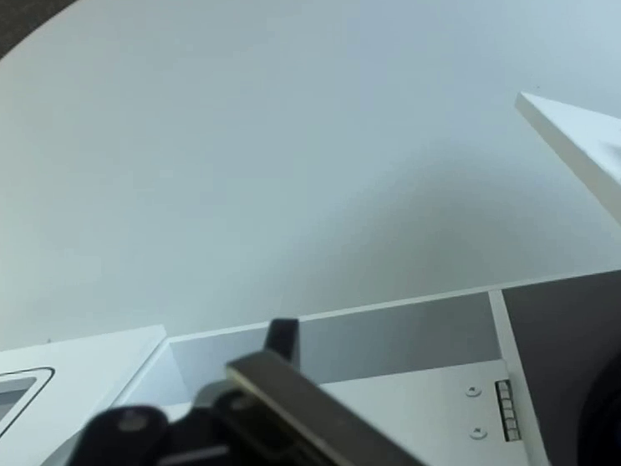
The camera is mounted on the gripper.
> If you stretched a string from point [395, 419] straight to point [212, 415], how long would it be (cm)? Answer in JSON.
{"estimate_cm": 19.4}
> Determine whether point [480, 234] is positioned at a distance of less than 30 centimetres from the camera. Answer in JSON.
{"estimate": false}
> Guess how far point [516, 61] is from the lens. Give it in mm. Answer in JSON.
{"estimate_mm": 409}
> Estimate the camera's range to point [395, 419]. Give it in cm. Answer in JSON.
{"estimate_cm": 28.6}
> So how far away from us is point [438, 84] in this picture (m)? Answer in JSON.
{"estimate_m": 0.424}
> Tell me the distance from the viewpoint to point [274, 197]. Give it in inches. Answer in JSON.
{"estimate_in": 18.7}
